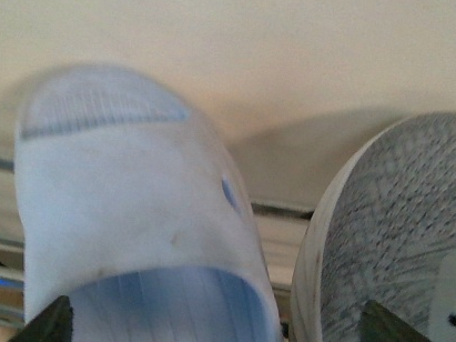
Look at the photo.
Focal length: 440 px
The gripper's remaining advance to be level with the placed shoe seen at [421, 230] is 6.5 centimetres.
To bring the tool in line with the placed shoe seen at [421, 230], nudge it right.
